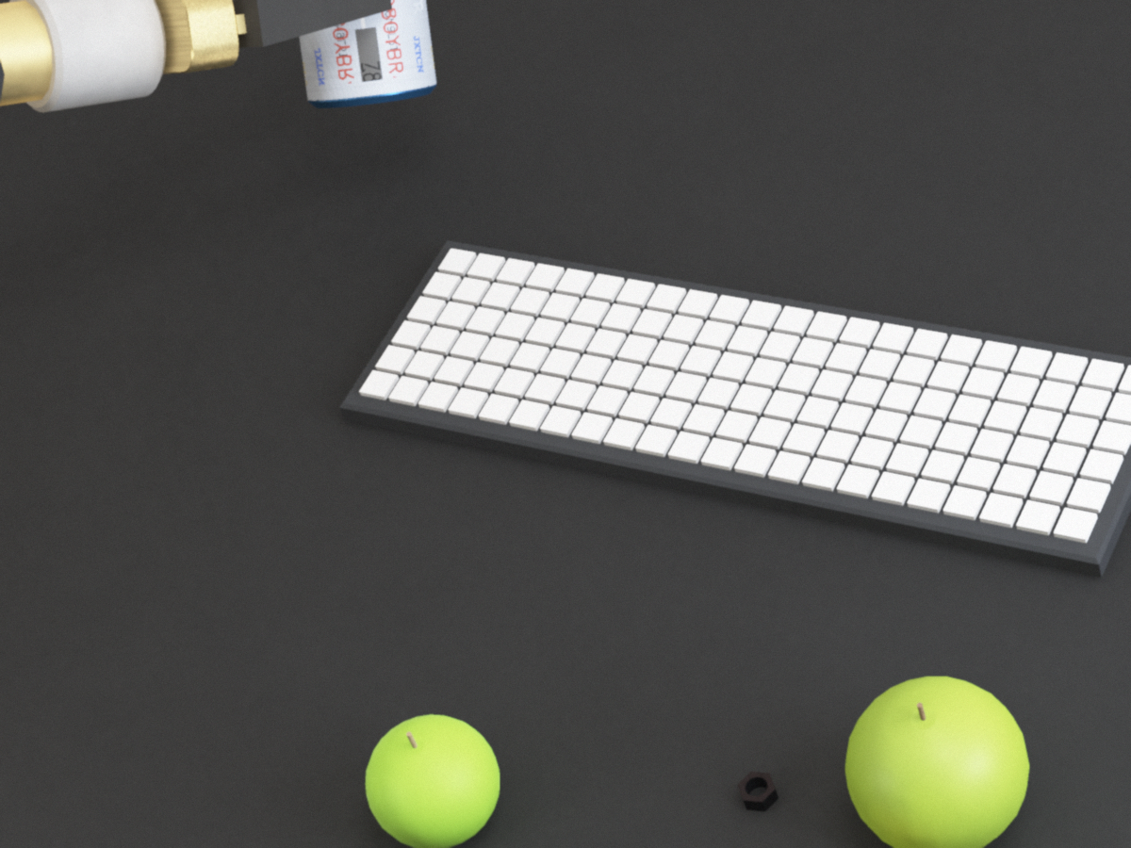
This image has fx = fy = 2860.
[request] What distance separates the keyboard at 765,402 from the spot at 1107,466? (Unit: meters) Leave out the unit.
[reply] 0.19
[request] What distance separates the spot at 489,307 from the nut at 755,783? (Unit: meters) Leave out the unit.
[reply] 0.36
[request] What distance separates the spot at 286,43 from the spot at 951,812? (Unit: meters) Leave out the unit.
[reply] 0.78
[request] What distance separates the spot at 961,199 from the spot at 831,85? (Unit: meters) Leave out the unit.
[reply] 0.13
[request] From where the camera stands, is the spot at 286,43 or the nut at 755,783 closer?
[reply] nut at 755,783
